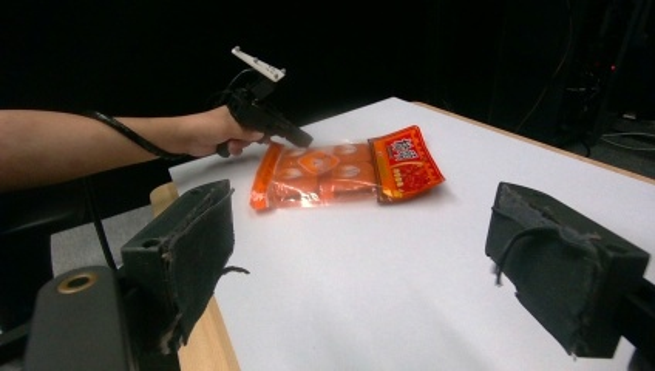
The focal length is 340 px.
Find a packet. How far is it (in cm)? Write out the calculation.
Pixel: (380, 167)
Edge pixels: (254, 182), (433, 160)
Size in pixels = sqrt((433 - 254)**2 + (182 - 160)**2) = 180 px
Physical size ~ 25.4 cm
Distance = focal length * physical size / size in pixels = 340 * 25.4 / 180 = 48.0 cm
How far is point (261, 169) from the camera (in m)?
0.512
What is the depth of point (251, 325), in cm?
30.3
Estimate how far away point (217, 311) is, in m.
0.320
